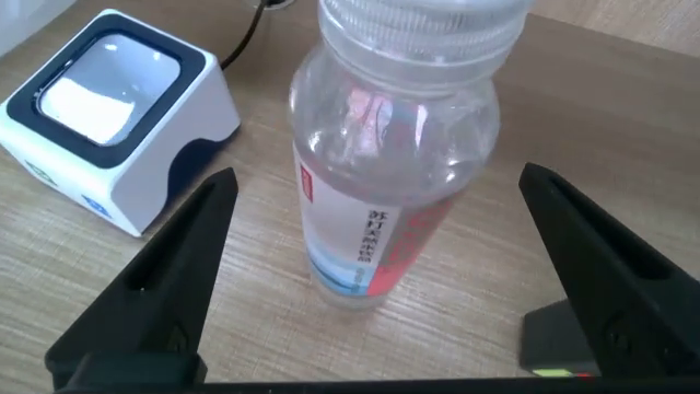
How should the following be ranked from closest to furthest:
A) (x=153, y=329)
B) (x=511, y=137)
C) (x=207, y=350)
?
(x=153, y=329) < (x=207, y=350) < (x=511, y=137)

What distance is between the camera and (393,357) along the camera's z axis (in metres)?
0.207

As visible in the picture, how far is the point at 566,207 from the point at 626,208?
23.5 centimetres

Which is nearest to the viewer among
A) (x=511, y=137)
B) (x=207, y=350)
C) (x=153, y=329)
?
(x=153, y=329)

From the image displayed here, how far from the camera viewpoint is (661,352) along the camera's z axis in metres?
0.064

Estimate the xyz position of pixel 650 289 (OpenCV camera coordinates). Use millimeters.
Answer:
(61, 19, 70)

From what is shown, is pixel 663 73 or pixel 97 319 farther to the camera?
pixel 663 73

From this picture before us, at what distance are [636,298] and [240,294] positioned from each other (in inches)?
7.64

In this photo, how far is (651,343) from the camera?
0.067 metres

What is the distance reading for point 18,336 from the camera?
192 mm

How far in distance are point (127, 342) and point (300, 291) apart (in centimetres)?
16.1

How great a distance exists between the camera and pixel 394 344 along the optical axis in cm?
21.1

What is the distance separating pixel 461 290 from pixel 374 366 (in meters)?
0.073

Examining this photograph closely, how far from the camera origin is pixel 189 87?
217mm

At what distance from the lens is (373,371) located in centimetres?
20.3

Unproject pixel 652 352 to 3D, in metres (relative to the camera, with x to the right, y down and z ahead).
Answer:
(0.058, 0.030, 0.066)

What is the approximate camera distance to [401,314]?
0.719 feet

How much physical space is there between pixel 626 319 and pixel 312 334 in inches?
6.58

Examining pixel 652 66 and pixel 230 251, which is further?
pixel 652 66

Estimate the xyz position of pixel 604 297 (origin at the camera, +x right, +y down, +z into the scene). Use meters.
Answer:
(0.058, 0.023, 0.079)

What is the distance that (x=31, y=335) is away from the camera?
192 mm

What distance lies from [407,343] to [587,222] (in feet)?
0.487

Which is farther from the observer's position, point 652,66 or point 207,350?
point 652,66
